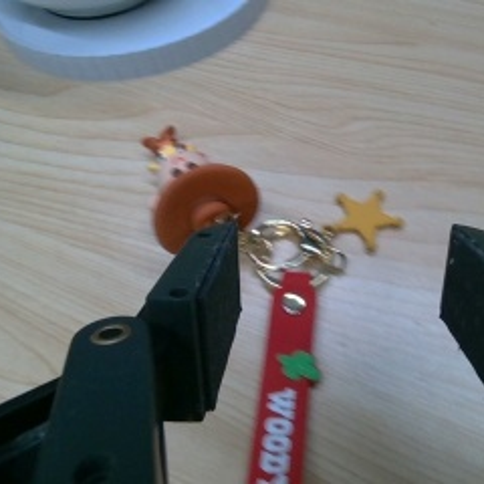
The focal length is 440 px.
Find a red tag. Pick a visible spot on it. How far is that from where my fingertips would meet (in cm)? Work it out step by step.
Where the fingertips would meet: pixel (340, 267), depth ≈ 11.2 cm
Red tag: pixel (293, 376), depth ≈ 14.6 cm
Forward = object depth - fingertip depth = 14.6 - 11.2 = 3.4 cm
Right of the fingertips ≈ -1.3 cm
Down from the fingertips ≈ 3.8 cm
Total distance = √(forward² + right² + down²) = √(3.4² + (-1.3)² + 3.8²) = 5.3 cm
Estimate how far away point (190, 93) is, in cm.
22.9
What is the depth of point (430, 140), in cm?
20.8
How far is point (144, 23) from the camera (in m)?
0.240
